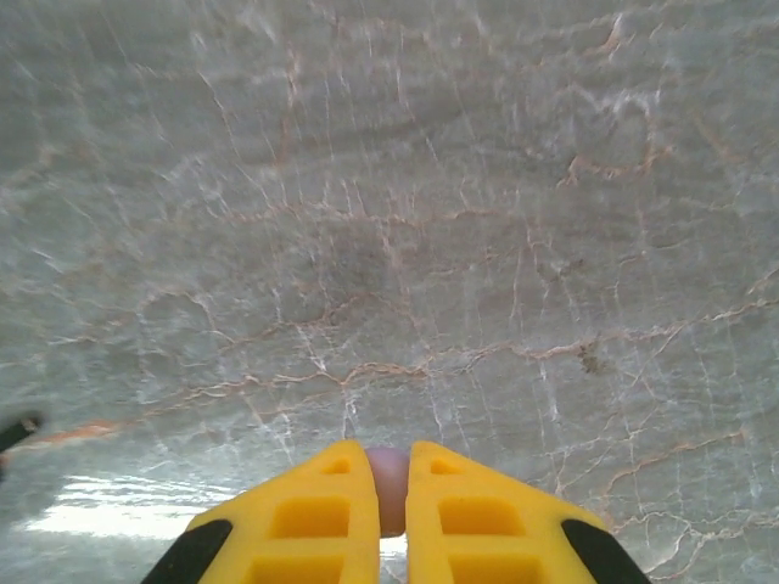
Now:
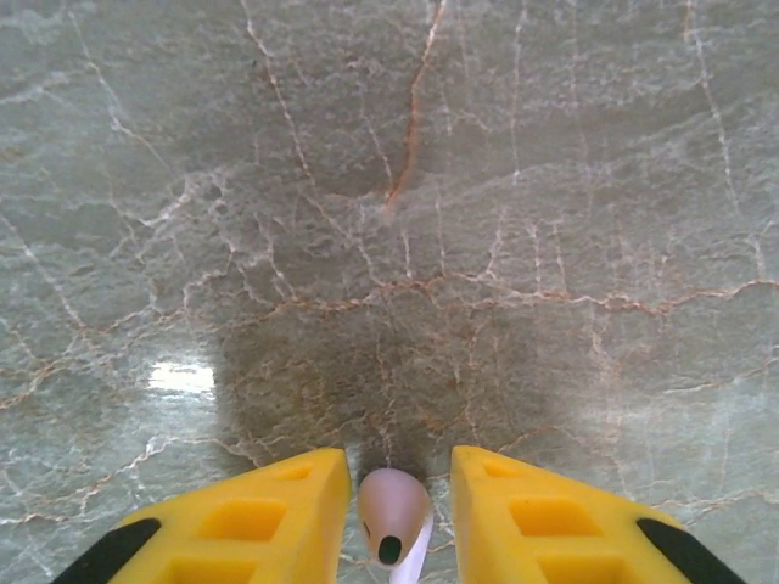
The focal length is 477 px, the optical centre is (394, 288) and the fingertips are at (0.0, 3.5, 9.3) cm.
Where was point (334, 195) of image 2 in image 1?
[248, 165]
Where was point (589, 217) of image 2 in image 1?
[370, 176]
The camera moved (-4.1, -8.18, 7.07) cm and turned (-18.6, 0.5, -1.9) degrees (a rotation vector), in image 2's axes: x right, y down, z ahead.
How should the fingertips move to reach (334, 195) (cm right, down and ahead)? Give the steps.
Same point in image 1: (248, 165)
Lens distortion: small
With the camera's turn undone = (248, 165) rotated by (18.6, -0.5, 1.9) degrees = (228, -29)
Parallax in y = -29 − 195 = -224 px
Pixels from centre = -29 − 288 = -317 px
Depth = (focal length × move down − pixels from centre × move ahead) ÷ parallax = (477 × (-8.18) − (-317) × 7.07) ÷ (-224) = (-3901.86 − (-2241.19)) ÷ (-224) = -1660.67 ÷ (-224) = 7.4 cm
Right of the camera = (x − centre x) × depth ÷ focal length = (334 − 394) × 7.4 ÷ 477 = -0.9 cm
Down from the camera = (y − centre y) × depth ÷ focal length = (195 − 288) × 7.4 ÷ 477 = -1.4 cm
Offset = (right, down, depth) − fingertips = (-0.9, -1.4, 7.4) − (0.0, 3.5, 9.3) = (-0.9, -4.9, -1.9) cm
Would the fingertips close on that exact spot? no
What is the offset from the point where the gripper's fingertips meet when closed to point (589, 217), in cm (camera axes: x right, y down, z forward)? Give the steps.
Same point in image 1: (370, 176)
Lens distortion: small
With the camera's turn undone = (370, 176) rotated by (18.6, -0.5, 1.9) degrees = (369, -9)
Parallax in y = -9 − 217 = -226 px
Pixels from centre = -9 − 288 = -297 px
Depth = (focal length × move down − pixels from centre × move ahead) ÷ parallax = (477 × (-8.18) − (-297) × 7.07) ÷ (-226) = (-3901.86 − (-2099.79)) ÷ (-226) = -1802.07 ÷ (-226) = 8.0 cm
Right of the camera = (x − centre x) × depth ÷ focal length = (589 − 394) × 8.0 ÷ 477 = 3.3 cm
Down from the camera = (y − centre y) × depth ÷ focal length = (217 − 288) × 8.0 ÷ 477 = -1.2 cm
Offset = (right, down, depth) − fingertips = (3.3, -1.2, 8.0) − (0.0, 3.5, 9.3) = (3.3, -4.7, -1.3) cm
Would the fingertips close on that exact spot? no
